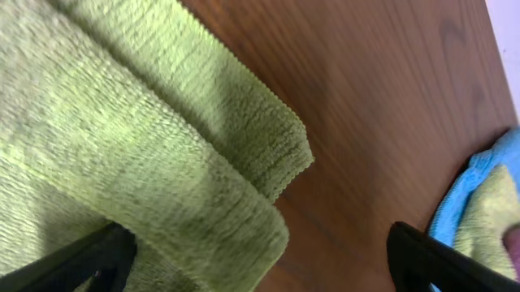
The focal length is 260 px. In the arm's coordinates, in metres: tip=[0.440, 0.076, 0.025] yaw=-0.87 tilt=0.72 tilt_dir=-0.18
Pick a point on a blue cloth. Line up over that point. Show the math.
Blue cloth: pixel (502, 154)
Where the gripper would land: (217, 220)
Error right in the image ~ 0.319 m
Error up in the image ~ 0.026 m
Image right, in the arm's axes = (cos(yaw), sin(yaw)) = (cos(-0.87), sin(-0.87)) = (0.645, -0.764)
Image up, in the arm's axes = (-sin(yaw), cos(yaw)) = (0.764, 0.645)
Move = error right * image right + error up * image up = 0.319 * (0.645, -0.764) + 0.026 * (0.764, 0.645) = (0.226, -0.227) m
Target = tip + move = (0.440, 0.076) + (0.226, -0.227) = (0.666, -0.151) m
Length of the move = sqrt(0.226**2 + (-0.227)**2) = 0.320 m
Lined up before moving (within 0.02 m)? 0.320 >= 0.02, so no
